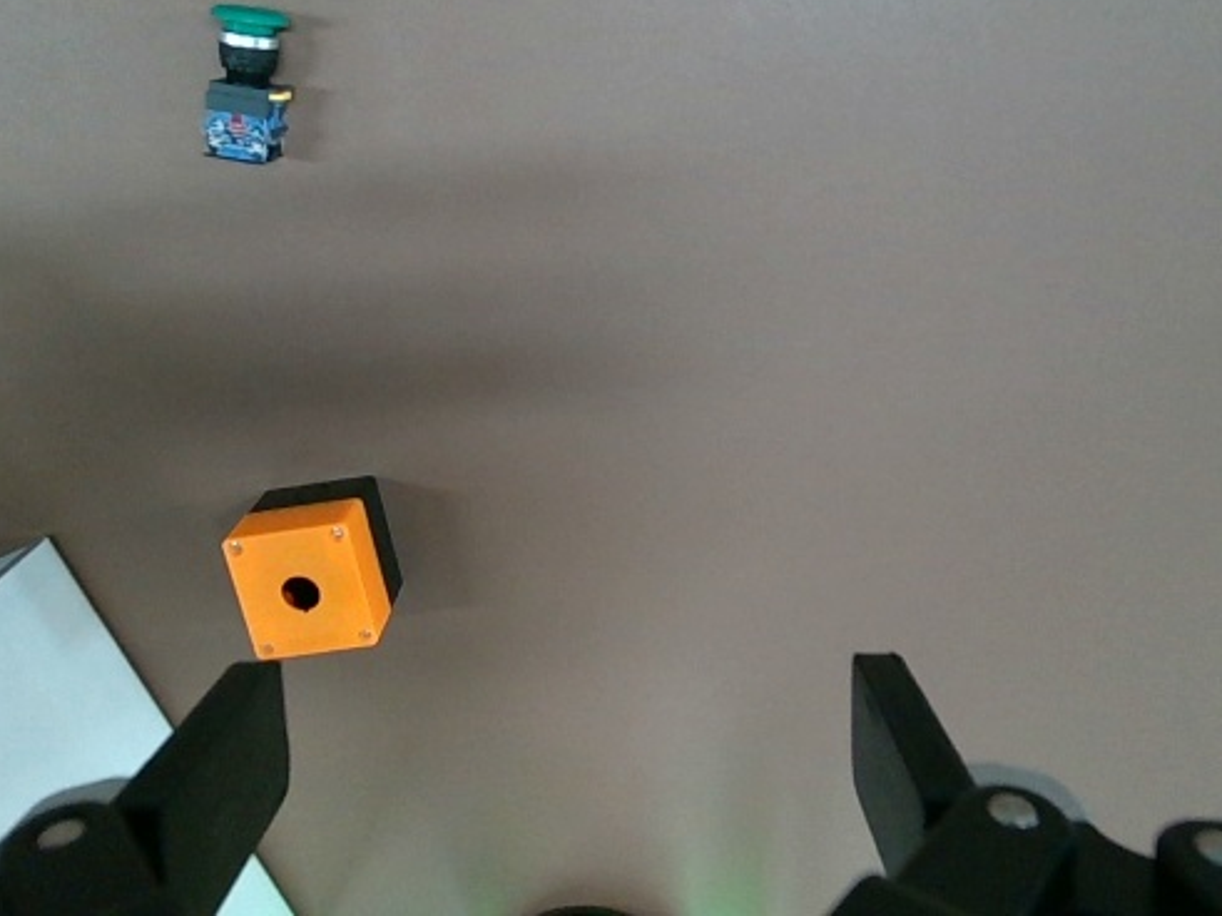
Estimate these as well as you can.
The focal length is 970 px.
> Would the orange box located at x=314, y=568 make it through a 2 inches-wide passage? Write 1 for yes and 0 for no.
0
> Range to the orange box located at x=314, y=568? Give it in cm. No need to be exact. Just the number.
53
